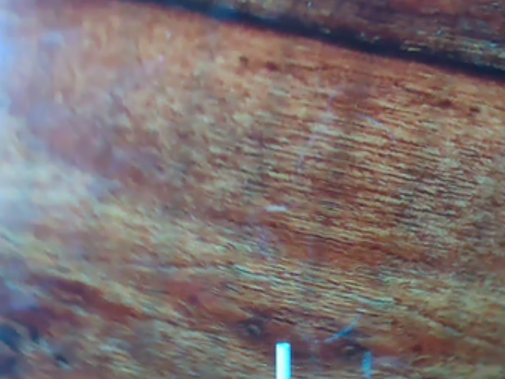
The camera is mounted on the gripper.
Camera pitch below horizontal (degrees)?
78°

